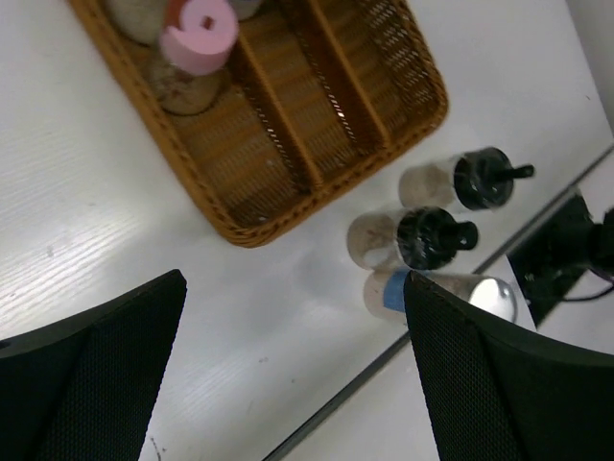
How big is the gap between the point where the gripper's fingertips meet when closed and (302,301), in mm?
252

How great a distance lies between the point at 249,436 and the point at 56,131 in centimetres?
32.6

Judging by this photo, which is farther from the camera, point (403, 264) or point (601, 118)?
point (601, 118)

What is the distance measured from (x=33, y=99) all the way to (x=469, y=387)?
0.365m

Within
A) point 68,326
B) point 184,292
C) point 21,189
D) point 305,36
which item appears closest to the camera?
point 68,326

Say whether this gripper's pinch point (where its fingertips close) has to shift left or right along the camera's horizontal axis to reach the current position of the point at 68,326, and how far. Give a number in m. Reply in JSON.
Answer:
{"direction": "left", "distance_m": 0.052}

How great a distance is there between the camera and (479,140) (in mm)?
513

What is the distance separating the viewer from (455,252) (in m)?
0.332

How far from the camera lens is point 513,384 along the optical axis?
70mm

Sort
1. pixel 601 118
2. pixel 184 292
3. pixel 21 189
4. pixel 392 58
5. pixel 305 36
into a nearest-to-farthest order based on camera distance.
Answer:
pixel 184 292
pixel 21 189
pixel 305 36
pixel 392 58
pixel 601 118

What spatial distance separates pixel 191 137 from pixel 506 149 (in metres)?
0.437

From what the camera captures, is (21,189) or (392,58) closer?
(21,189)

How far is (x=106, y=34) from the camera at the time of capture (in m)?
0.272

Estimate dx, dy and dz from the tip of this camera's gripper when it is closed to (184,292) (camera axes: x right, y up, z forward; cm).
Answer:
(-4.5, -0.8, 0.7)

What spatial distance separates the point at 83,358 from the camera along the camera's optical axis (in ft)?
0.278

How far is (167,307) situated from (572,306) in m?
0.654

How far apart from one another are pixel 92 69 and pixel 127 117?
4.7cm

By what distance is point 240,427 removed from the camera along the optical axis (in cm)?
36.3

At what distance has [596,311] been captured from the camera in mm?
611

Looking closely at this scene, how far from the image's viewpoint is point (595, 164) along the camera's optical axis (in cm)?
63.0

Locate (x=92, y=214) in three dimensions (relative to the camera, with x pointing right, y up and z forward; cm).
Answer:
(-18.1, 1.6, 31.6)

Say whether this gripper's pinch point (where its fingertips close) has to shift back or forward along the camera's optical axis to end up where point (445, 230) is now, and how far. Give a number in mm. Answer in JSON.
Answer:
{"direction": "forward", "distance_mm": 170}

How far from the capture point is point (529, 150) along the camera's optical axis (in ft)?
1.828

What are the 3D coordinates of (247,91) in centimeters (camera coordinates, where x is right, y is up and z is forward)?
(-5.7, 13.6, 36.0)

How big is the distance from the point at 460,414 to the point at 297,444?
0.338 meters

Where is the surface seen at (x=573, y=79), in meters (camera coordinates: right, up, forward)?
(0.436, 0.253, 0.610)

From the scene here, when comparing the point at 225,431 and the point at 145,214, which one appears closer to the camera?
the point at 145,214
